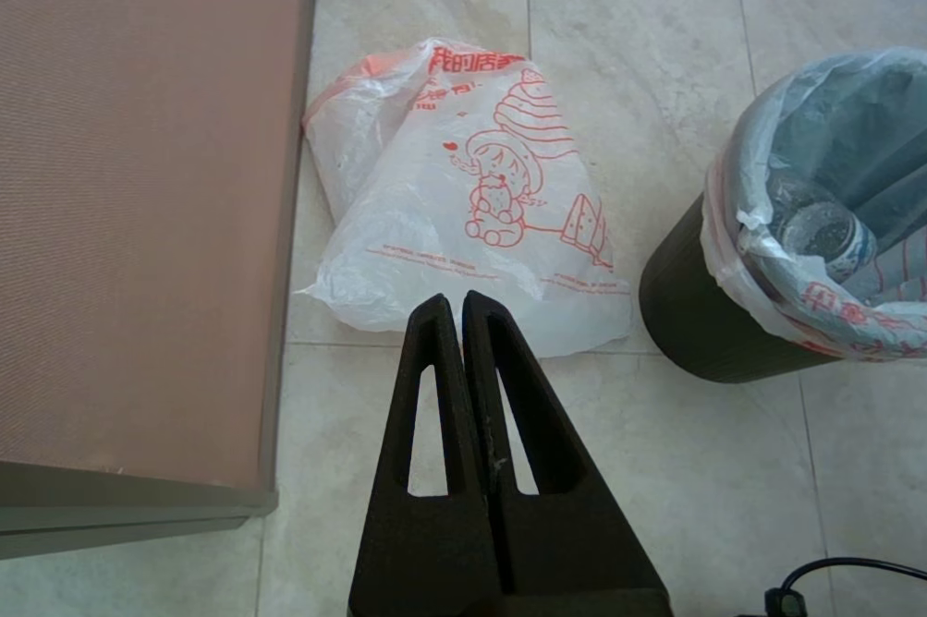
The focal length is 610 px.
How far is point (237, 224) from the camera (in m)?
0.508
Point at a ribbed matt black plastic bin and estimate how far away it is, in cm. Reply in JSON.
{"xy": [705, 331], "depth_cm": 60.5}
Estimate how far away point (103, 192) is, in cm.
29.1
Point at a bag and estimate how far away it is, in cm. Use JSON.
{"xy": [463, 199], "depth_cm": 62.0}
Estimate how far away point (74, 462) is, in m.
0.274
